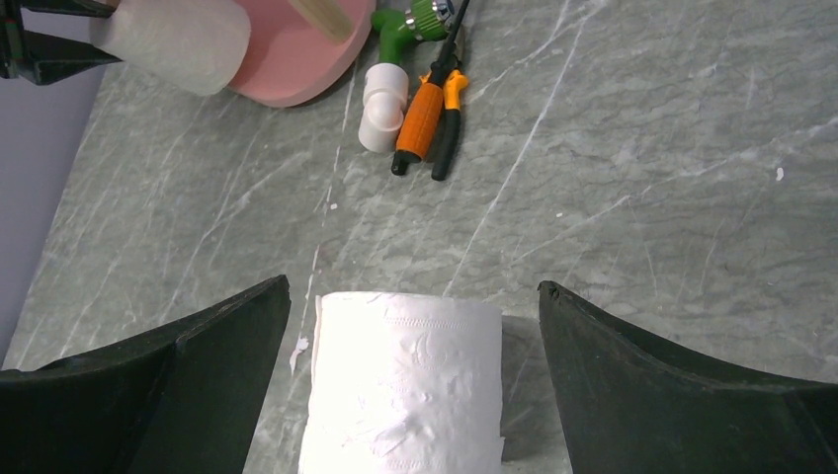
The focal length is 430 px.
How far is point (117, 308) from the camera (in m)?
0.501
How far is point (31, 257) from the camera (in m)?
0.646
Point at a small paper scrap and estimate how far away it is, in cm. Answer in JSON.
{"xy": [300, 348], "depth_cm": 37.2}
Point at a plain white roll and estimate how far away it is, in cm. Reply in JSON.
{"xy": [405, 402], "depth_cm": 20.8}
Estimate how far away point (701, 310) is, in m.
0.254
